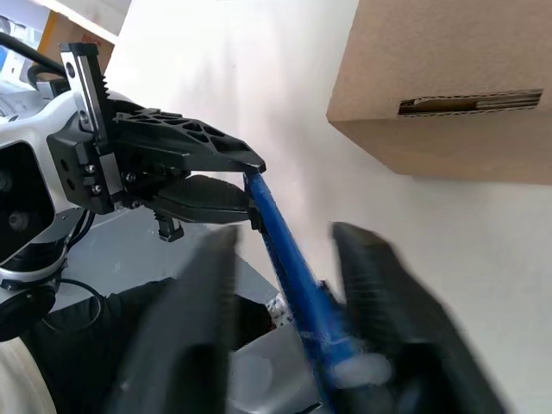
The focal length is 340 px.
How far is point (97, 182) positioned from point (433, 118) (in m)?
0.134

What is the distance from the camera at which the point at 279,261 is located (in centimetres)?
10.1

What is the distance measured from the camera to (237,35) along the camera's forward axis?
0.319 m

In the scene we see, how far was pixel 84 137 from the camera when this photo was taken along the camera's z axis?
14.4cm

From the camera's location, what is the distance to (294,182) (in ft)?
0.726

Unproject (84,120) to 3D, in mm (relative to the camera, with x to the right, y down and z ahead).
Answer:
(-79, -38, 146)

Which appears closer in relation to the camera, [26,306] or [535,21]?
[535,21]

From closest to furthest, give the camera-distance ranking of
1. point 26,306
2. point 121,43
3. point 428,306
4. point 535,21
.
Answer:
1. point 428,306
2. point 535,21
3. point 26,306
4. point 121,43

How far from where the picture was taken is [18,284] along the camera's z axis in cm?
28.4

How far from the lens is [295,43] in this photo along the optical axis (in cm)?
25.4

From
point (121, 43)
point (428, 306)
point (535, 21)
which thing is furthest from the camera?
point (121, 43)

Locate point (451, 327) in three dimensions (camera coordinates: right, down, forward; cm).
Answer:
(3.4, 2.2, 6.3)

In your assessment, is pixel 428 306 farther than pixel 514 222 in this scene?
No

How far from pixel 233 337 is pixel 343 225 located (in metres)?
0.044

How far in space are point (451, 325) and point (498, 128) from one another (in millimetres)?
67

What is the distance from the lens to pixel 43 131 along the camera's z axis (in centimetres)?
14.9

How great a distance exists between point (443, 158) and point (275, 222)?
7.1 centimetres

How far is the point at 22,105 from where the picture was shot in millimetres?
187

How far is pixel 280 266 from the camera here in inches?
3.94

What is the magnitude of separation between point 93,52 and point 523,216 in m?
0.183

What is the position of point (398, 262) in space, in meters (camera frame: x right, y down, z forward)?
(0.029, 0.012, 0.076)

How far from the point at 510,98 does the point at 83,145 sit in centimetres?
15.0

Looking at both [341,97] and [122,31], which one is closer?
[341,97]
